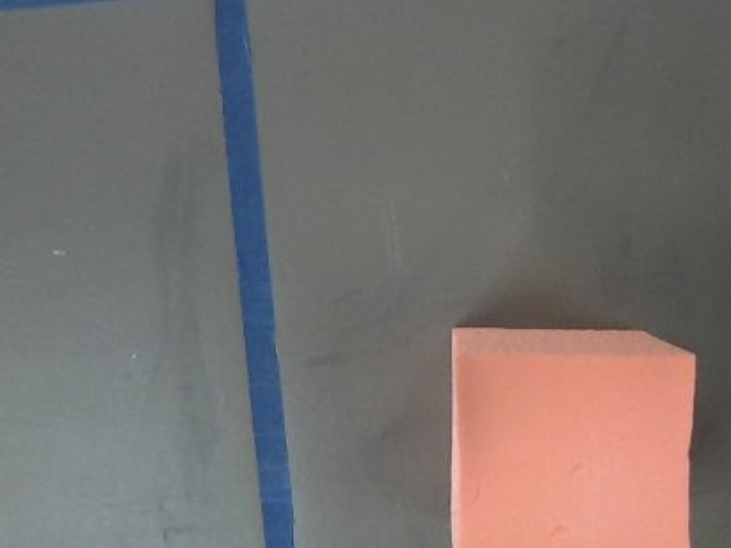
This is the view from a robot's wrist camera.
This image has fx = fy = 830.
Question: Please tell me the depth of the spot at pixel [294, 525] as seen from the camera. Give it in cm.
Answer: around 26.1 cm

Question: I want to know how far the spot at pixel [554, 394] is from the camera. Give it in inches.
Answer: around 7.6 in

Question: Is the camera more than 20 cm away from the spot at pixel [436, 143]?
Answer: yes

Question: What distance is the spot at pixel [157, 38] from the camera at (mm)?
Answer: around 256 mm

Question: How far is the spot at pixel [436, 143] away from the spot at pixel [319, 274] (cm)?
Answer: around 5.3 cm

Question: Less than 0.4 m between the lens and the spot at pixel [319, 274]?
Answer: yes

